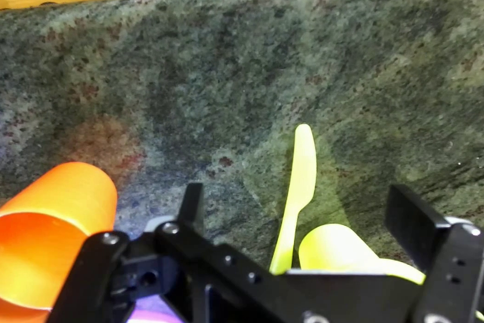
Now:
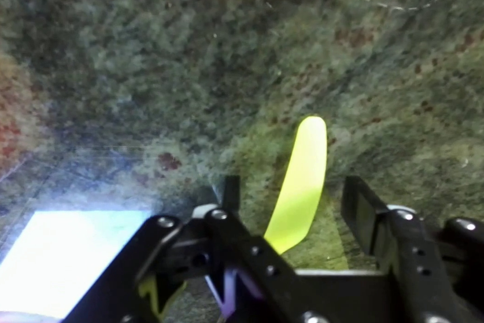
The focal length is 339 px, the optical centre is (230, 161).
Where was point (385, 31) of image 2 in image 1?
[332, 74]
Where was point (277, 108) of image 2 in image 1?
[282, 123]
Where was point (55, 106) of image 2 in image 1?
[165, 139]
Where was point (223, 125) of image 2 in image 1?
[253, 136]
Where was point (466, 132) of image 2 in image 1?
[394, 120]
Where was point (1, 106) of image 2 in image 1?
[138, 143]
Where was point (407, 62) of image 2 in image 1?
[348, 87]
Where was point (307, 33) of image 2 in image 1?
[291, 82]
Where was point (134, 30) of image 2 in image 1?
[204, 95]
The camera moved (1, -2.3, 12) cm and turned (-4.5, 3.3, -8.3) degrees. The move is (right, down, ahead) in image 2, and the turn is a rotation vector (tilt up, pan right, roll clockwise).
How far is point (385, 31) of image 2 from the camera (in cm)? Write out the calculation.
Same point in image 1: (332, 74)
Lens distortion: small
With the camera's turn undone = (332, 74) rotated by (4.5, -3.3, 8.3) degrees = (326, 61)
Parallax in x = 326 − 385 = -59 px
Pixels from centre = 326 − 230 = 96 px
Depth = (focal length × move right − pixels from centre × move ahead) / parallax = (339 × 1 − 96 × 12) / (-59) = (339 − 1152) / (-59) = -813 / (-59) = 13.8 cm
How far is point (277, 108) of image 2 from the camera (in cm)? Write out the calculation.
Same point in image 1: (282, 123)
Lens distortion: small
With the camera's turn undone = (282, 123) rotated by (4.5, -3.3, 8.3) degrees = (270, 103)
Parallax in x = 270 − 277 = -7 px, too small to triangulate
Estimated depth ≈ 14.7 cm
